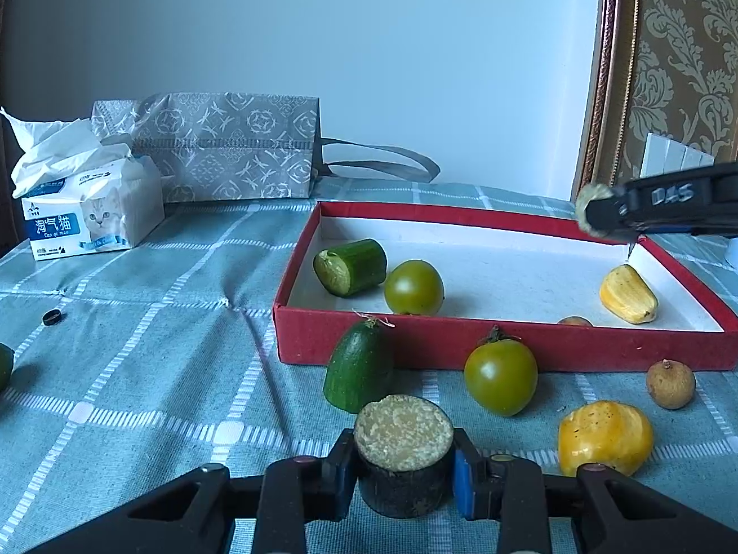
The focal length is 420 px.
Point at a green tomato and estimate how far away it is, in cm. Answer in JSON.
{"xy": [414, 287], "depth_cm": 24.1}
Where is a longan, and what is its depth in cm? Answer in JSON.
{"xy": [671, 384], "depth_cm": 19.9}
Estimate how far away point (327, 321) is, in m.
0.199
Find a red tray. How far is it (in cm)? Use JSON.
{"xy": [604, 346], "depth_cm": 21.6}
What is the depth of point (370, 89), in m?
0.638
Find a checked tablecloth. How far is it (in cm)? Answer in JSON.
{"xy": [143, 380], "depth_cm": 19.3}
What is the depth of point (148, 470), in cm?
14.6
